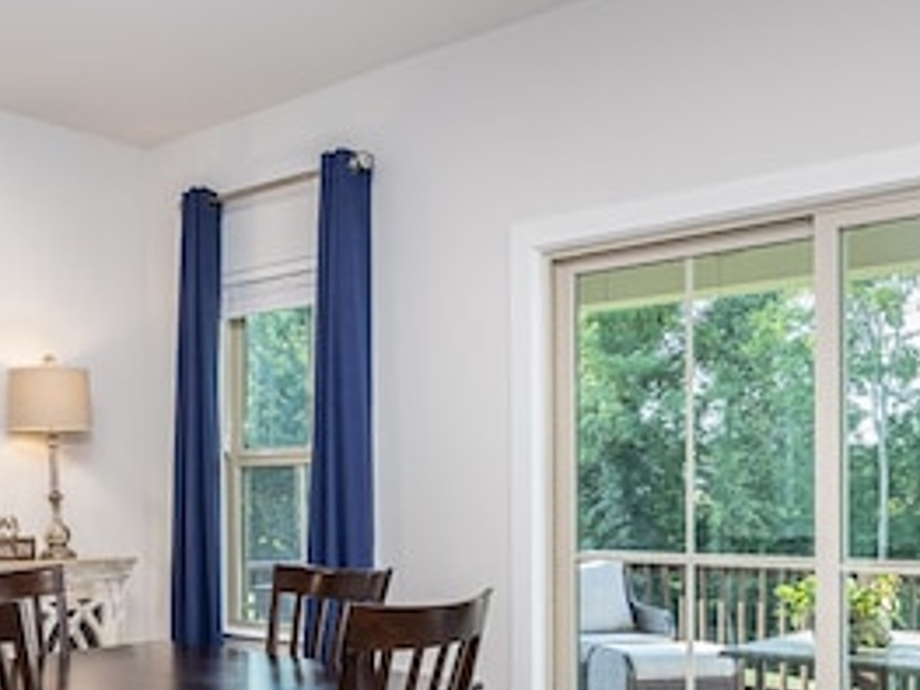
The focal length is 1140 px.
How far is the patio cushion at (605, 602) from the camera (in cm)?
373.0
